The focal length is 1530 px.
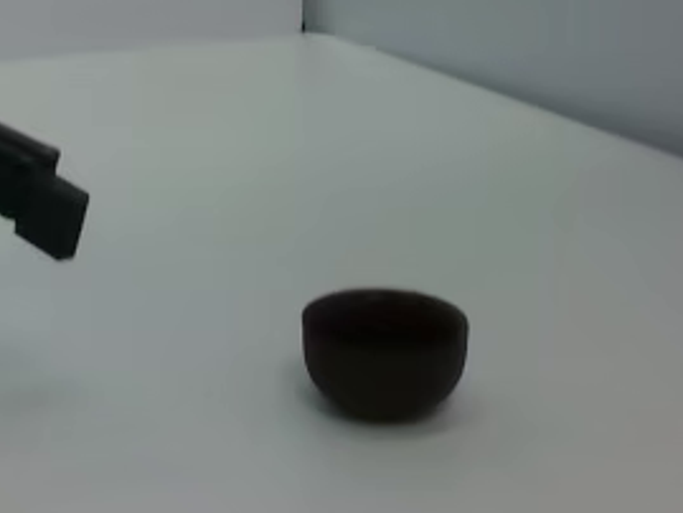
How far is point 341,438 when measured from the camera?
456mm

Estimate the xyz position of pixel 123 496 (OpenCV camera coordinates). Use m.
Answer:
(-0.059, 0.065, 0.415)

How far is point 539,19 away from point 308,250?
0.953 ft

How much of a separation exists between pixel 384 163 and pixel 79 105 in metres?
0.183

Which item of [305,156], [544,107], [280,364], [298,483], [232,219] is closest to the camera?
[298,483]

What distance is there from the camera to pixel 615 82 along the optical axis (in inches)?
31.53

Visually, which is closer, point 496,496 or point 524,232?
point 496,496

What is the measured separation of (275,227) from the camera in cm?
63.6

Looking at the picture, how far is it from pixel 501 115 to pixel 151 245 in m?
0.291

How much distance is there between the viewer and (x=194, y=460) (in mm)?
436

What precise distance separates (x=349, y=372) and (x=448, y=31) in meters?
0.490

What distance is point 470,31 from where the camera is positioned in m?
0.894

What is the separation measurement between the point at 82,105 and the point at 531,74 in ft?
0.816

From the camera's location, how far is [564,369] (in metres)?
0.515

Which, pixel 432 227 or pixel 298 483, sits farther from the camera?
pixel 432 227

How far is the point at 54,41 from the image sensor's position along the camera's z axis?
928mm

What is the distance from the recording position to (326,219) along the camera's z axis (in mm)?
650

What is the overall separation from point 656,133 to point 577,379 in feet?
1.004

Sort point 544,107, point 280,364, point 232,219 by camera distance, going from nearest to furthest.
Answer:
point 280,364 → point 232,219 → point 544,107

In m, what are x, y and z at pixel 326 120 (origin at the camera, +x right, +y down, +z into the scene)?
(-0.008, -0.072, 0.809)

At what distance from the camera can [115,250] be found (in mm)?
598

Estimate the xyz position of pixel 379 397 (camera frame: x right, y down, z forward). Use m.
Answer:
(0.011, 0.042, 0.459)

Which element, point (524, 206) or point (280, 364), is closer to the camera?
point (280, 364)
